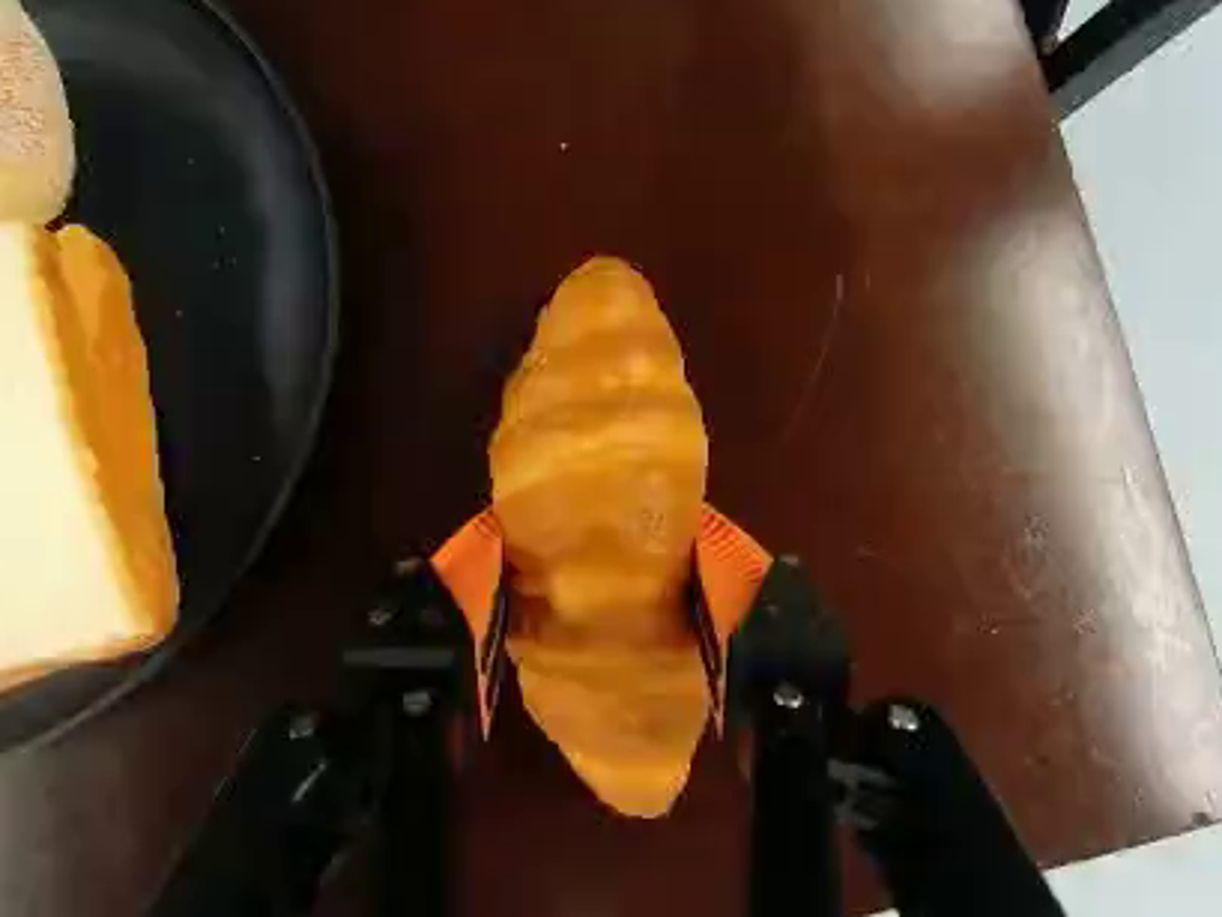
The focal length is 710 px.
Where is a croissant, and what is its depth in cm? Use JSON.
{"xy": [602, 452], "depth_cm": 17.0}
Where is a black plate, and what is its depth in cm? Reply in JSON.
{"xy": [201, 183], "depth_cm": 21.7}
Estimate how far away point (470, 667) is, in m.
0.136
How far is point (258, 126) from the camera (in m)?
0.214
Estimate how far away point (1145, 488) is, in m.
0.216
